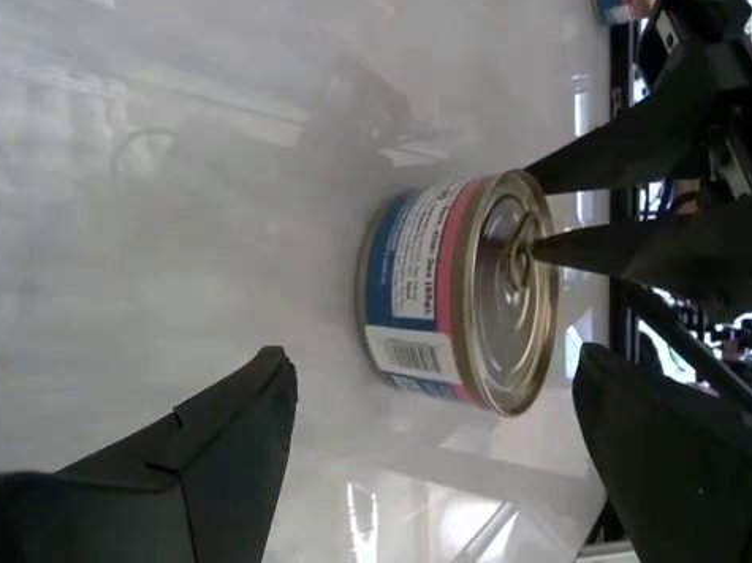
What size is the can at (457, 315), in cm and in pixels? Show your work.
Physical size: about 7.1 cm
Edges: (457, 182), (457, 400)
Apparent size = 400 - 182 = 218 px
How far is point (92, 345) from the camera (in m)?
0.101
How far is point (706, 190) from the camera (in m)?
0.197
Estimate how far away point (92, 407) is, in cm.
10.1
